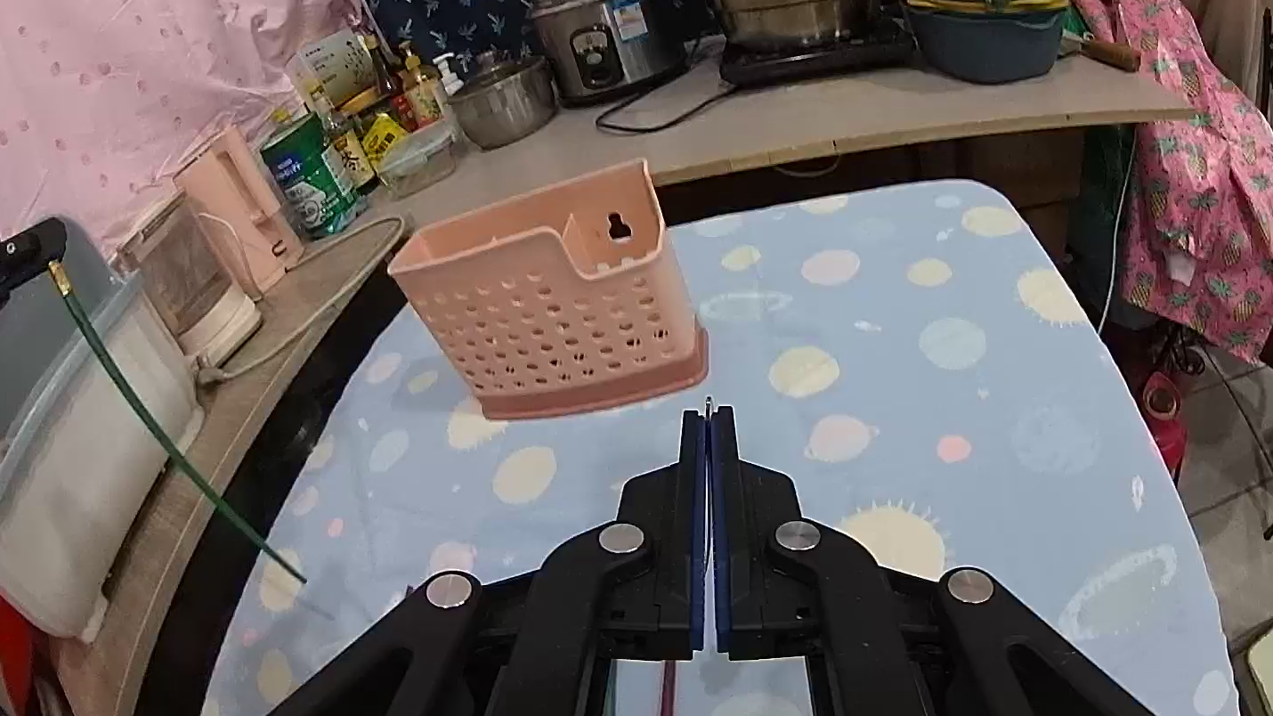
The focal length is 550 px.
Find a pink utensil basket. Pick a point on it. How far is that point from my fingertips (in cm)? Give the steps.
Where the fingertips would meet: pixel (713, 444), depth ≈ 12.9 cm
Pink utensil basket: pixel (554, 294), depth ≈ 32.8 cm
Ahead = object depth - fingertip depth = 32.8 - 12.9 = 19.9 cm
Right of the fingertips ≈ -9.5 cm
Down from the fingertips ≈ -3.5 cm
Straight-line distance = sqrt(ahead^2 + right^2 + down^2) = sqrt(19.9^2 + (-9.5)^2 + (-3.5)^2) = 22.3 cm
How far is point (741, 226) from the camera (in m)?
0.531
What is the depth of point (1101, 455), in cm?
24.1
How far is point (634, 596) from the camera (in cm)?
6.9
